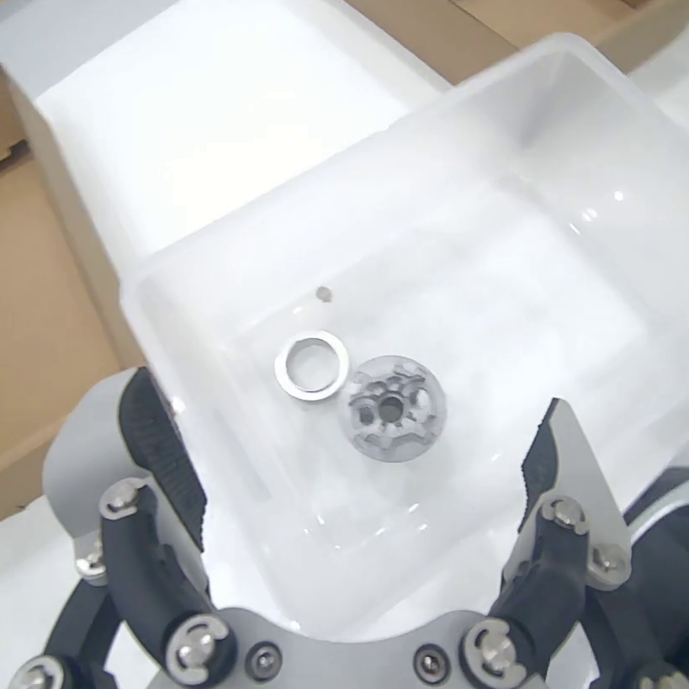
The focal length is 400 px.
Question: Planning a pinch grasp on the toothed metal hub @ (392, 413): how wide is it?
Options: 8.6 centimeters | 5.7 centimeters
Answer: 5.7 centimeters

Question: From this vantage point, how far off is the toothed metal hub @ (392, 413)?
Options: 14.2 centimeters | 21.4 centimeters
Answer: 21.4 centimeters

